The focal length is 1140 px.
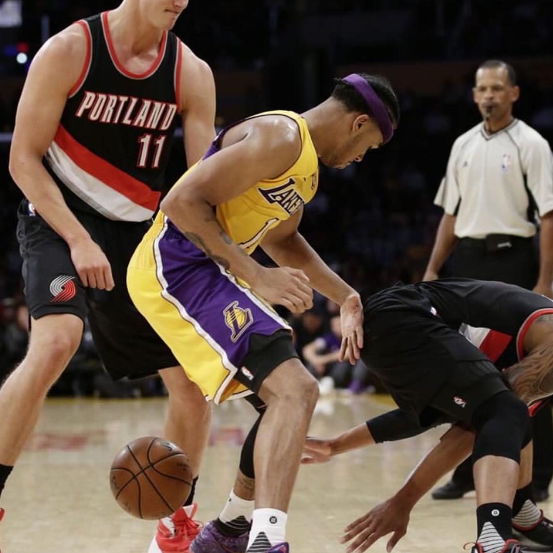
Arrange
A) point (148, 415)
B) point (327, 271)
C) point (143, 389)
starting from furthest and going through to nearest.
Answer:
point (143, 389) → point (148, 415) → point (327, 271)

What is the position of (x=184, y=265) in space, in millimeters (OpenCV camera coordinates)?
(-305, -35, 3749)

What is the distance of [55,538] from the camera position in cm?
470

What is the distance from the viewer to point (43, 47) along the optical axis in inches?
161

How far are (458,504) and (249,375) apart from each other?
2.46 metres

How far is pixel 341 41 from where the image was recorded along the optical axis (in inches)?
923

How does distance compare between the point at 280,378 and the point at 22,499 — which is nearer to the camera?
the point at 280,378

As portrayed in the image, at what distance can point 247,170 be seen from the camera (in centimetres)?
353

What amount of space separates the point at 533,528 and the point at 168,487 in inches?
55.9

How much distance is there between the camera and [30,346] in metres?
3.87

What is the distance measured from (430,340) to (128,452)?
45.5 inches

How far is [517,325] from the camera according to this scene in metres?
3.97

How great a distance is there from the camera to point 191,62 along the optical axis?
4306mm

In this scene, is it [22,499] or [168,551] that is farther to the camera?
[22,499]

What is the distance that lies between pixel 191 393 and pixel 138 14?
142 cm

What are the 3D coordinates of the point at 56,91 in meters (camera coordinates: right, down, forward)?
(-0.77, -0.65, 4.00)

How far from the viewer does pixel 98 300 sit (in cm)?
410

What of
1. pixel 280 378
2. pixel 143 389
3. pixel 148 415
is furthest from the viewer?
pixel 143 389

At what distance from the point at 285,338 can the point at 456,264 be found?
2.71 meters

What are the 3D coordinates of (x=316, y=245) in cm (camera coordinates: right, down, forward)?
(71, -56, 2029)

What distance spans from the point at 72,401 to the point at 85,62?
11.9 meters

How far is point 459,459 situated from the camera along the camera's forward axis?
4.00 m

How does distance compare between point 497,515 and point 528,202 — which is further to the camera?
point 528,202
